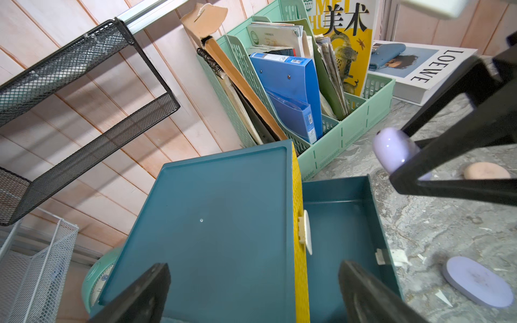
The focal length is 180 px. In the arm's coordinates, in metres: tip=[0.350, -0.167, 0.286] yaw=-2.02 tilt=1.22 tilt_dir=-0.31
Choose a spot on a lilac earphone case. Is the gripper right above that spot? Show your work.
Lilac earphone case: at (391, 150)
Where the gripper would land: (280, 286)
Gap right in the image: about 0.096 m
Gap up in the image: about 0.065 m
Image right, in the arm's axes = (cos(yaw), sin(yaw)) = (cos(-2.02), sin(-2.02)) = (-0.434, -0.901)
Image up, in the arm's axes = (-sin(yaw), cos(yaw)) = (0.901, -0.434)
Move = gap right * image right + gap up * image up = 0.096 * (-0.434, -0.901) + 0.065 * (0.901, -0.434) = (0.017, -0.115) m
New position = tip + move = (0.350, -0.167) + (0.017, -0.115) = (0.367, -0.282) m
Length of the move = sqrt(0.017^2 + (-0.115)^2) = 0.116 m
Lined up (within 0.02 m)? 0.116 >= 0.02, so no
